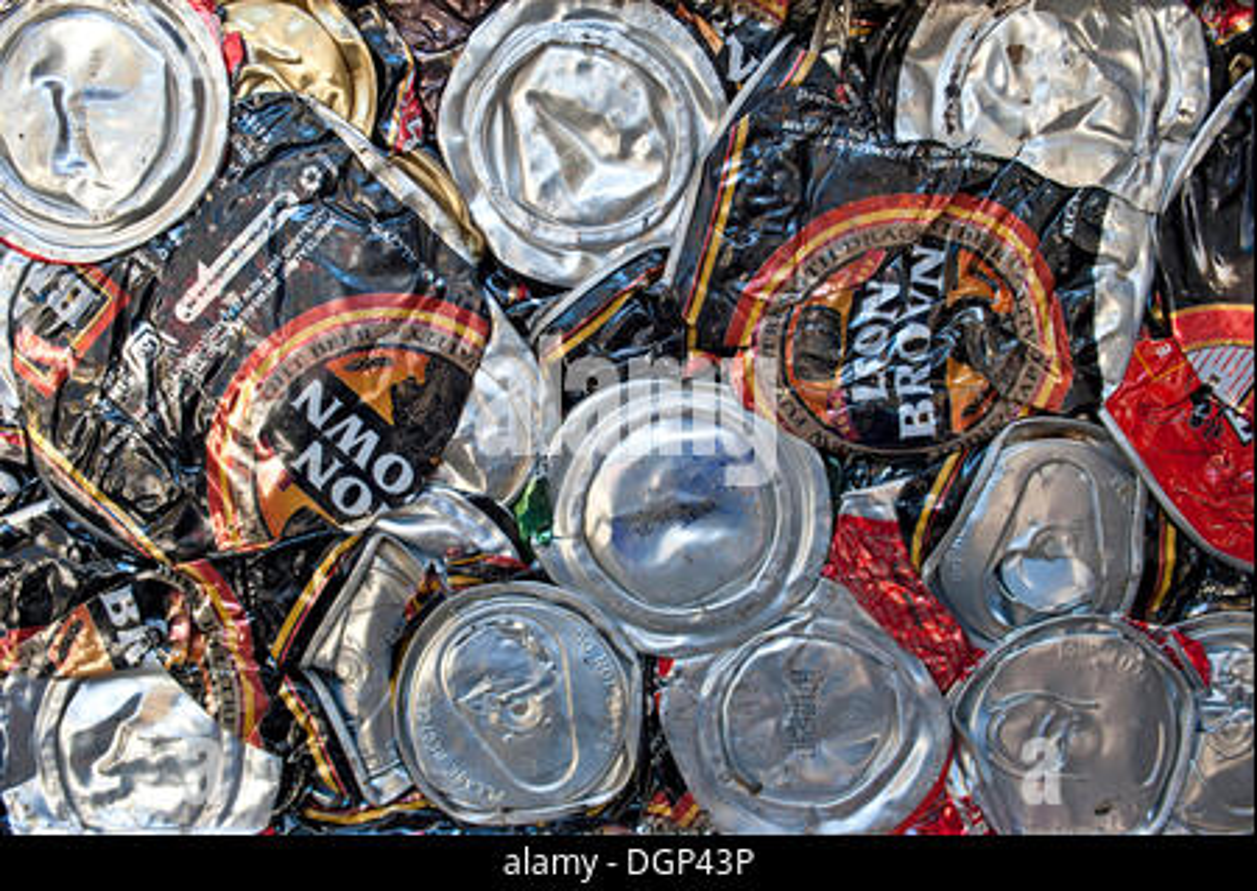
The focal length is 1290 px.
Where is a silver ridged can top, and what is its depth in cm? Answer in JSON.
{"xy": [685, 515], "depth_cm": 28.2}
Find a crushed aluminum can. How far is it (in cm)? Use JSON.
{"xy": [255, 347], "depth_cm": 27.5}
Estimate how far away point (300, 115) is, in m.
0.275
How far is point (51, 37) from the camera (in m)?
0.274
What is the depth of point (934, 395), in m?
0.284
